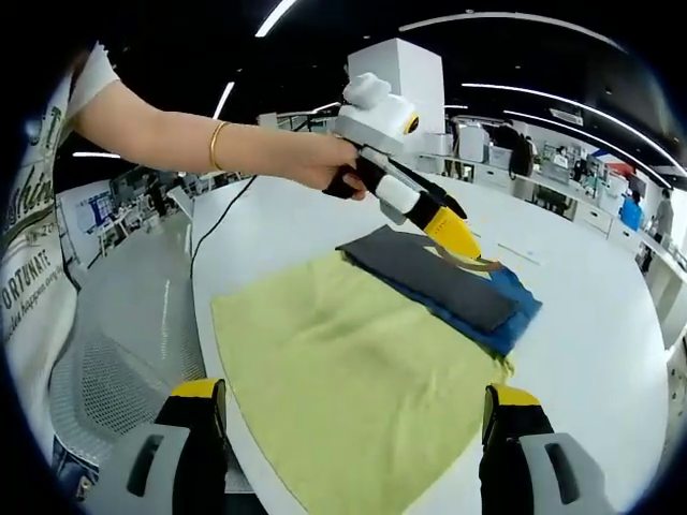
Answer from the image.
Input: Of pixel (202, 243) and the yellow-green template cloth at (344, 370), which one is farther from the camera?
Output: pixel (202, 243)
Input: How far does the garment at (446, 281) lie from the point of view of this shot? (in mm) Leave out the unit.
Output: 323
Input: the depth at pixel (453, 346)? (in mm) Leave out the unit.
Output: 232
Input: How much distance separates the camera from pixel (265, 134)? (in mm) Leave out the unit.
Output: 184
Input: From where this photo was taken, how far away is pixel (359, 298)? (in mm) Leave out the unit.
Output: 311
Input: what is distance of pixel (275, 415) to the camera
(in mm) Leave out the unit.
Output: 179
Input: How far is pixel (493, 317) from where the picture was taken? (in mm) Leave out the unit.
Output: 254
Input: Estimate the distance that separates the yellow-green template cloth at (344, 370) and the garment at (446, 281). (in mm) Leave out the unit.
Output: 203
